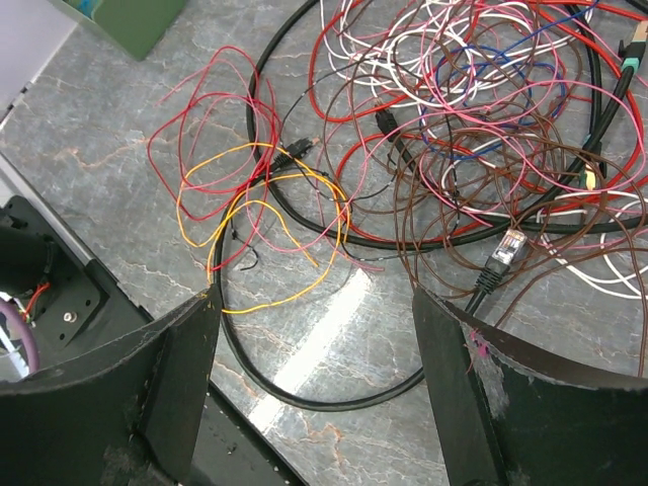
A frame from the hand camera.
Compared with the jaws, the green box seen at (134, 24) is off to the left.
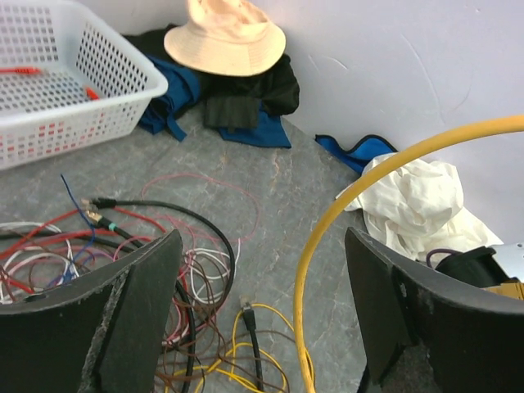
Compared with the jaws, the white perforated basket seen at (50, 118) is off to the left.
